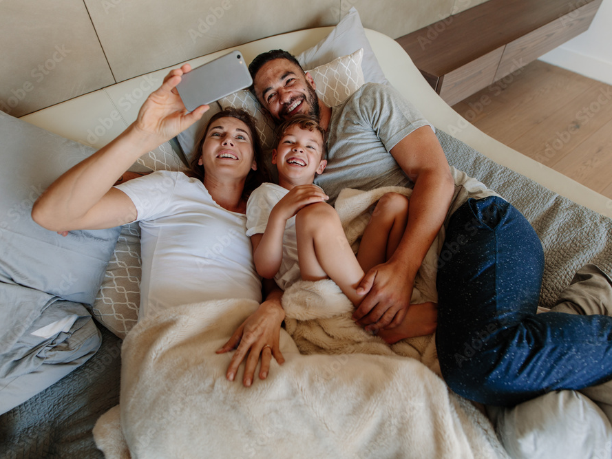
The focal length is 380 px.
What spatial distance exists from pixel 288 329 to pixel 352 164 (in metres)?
0.64

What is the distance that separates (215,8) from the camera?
1.59 meters

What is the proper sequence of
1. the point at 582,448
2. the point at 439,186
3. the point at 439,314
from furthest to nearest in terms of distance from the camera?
1. the point at 439,186
2. the point at 439,314
3. the point at 582,448

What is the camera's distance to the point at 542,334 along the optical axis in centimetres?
80

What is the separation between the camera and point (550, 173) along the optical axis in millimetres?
1492

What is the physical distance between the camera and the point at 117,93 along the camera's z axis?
1.42 metres

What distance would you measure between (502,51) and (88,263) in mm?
2392

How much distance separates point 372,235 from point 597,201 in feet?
2.84

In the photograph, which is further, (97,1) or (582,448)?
(97,1)

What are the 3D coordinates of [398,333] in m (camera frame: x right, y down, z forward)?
(0.23, 0.26, 0.97)

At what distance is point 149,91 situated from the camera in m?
1.47

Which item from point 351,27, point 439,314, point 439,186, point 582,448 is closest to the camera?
point 582,448

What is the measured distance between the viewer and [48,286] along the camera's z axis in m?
1.00

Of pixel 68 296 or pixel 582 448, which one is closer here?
pixel 582 448

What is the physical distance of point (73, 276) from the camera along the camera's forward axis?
1038mm

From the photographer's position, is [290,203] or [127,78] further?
[127,78]

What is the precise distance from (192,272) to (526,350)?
32.8 inches

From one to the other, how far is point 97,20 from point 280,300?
1185mm

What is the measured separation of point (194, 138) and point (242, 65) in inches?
25.0

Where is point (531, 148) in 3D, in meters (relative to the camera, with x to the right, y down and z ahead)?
(1.44, -0.52, 2.46)

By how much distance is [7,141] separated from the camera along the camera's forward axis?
104cm

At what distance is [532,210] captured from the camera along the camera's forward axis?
1289mm

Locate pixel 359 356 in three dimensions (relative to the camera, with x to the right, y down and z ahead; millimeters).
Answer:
(121, 291, 869)
